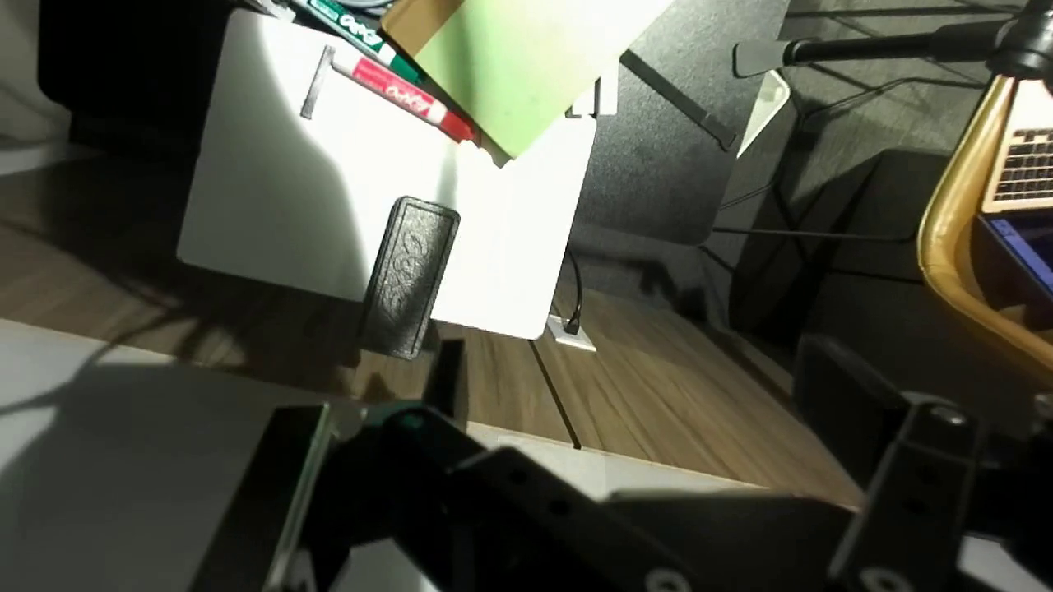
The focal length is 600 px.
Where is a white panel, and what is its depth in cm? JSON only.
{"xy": [511, 272], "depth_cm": 50.9}
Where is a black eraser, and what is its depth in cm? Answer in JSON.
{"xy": [410, 280], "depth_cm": 47.9}
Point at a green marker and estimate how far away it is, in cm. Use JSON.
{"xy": [354, 34], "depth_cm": 45.8}
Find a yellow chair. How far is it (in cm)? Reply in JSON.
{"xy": [947, 231], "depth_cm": 91.1}
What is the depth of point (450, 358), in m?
0.144
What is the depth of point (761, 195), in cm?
163.8
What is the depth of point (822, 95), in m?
1.586
